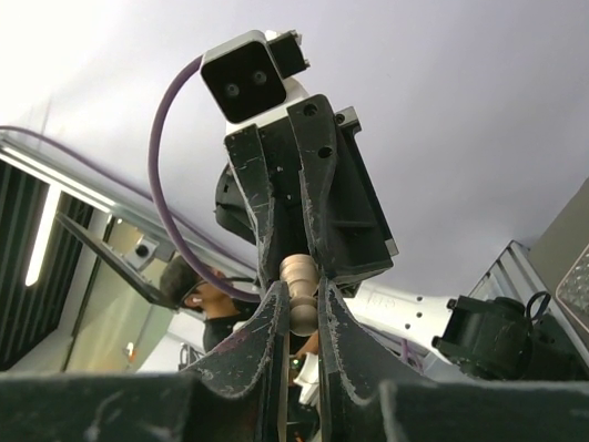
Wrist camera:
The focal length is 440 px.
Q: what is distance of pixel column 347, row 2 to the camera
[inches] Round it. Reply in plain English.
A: It's roughly 25 inches from the lens.
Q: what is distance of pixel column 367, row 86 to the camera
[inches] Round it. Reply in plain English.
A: It's roughly 27 inches from the lens.
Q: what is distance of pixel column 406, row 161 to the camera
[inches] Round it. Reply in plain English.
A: It's roughly 29 inches from the lens.
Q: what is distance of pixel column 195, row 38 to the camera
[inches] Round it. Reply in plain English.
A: It's roughly 28 inches from the lens.
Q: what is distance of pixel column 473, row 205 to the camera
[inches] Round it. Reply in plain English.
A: It's roughly 29 inches from the lens.
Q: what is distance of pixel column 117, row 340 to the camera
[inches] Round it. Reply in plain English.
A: It's roughly 169 inches from the lens.
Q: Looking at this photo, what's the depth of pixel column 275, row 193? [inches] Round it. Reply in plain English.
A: 9 inches.
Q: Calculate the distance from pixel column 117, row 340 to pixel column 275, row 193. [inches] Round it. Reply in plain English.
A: About 180 inches, straight-line.
